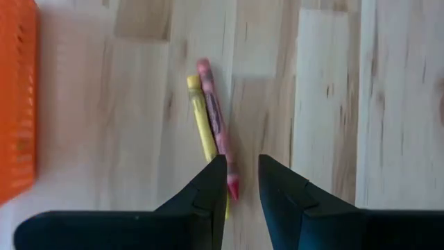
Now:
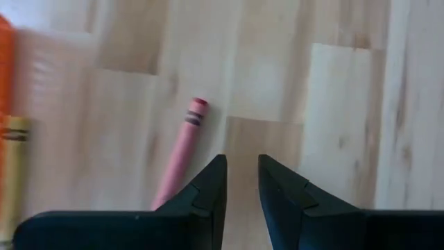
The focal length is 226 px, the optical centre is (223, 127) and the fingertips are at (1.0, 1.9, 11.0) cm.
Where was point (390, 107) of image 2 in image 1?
[366, 58]
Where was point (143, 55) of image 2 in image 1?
[156, 24]
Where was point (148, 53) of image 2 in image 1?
[162, 20]
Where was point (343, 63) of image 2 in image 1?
[325, 24]
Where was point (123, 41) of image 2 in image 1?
[137, 13]
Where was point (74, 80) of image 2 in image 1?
[95, 50]
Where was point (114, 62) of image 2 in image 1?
[130, 32]
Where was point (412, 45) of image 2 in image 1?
[381, 7]
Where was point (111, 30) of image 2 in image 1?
[126, 4]
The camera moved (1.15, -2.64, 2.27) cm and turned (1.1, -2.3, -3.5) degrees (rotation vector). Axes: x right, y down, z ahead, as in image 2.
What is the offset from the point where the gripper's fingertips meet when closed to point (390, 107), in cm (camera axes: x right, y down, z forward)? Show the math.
Same point in image 1: (366, 58)
Lens distortion: small
With the camera's turn undone = (366, 58) rotated by (-1.1, 2.3, 3.5) degrees = (382, 70)
Shift in y = 70 − 107 = -37 px
Pixels from centre = 70 − 127 = -57 px
Depth = (focal length × move down − pixels from centre × move ahead) ÷ shift = (226 × (-2.64) − (-57) × 2.27) ÷ (-37) = (-596.64 − (-129.39)) ÷ (-37) = -467.25 ÷ (-37) = 12.6 cm
Right of the camera = (x − centre x) × depth ÷ focal length = (390 − 223) × 12.6 ÷ 226 = 9.3 cm
Down from the camera = (y − centre y) × depth ÷ focal length = (107 − 127) × 12.6 ÷ 226 = -1.1 cm
From the fingertips = (right, down, depth) − fingertips = (9.3, -1.1, 12.6) − (1.0, 1.9, 11.0) = (8.3, -3.0, 1.6) cm
Between the fingers? no
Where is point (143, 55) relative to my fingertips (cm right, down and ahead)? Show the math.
Same point in image 1: (156, 24)
Lens distortion: small
With the camera's turn undone = (156, 24) rotated by (-1.1, 2.3, 3.5) degrees = (172, 27)
Shift in x = 172 − 143 = 29 px
Pixels from centre = 172 − 223 = -51 px
Depth = (focal length × move right − pixels from centre × move ahead) ÷ shift = (226 × 1.15 − (-51) × 2.27) ÷ 29 = (259.9 − (-115.77)) ÷ 29 = 375.67 ÷ 29 = 13.0 cm
Right of the camera = (x − centre x) × depth ÷ focal length = (143 − 223) × 13.0 ÷ 226 = -4.6 cm
Down from the camera = (y − centre y) × depth ÷ focal length = (55 − 127) × 13.0 ÷ 226 = -4.1 cm
From the fingertips = (right, down, depth) − fingertips = (-4.6, -4.1, 13.0) − (1.0, 1.9, 11.0) = (-5.6, -6.0, 2.0) cm
Between the fingers? no
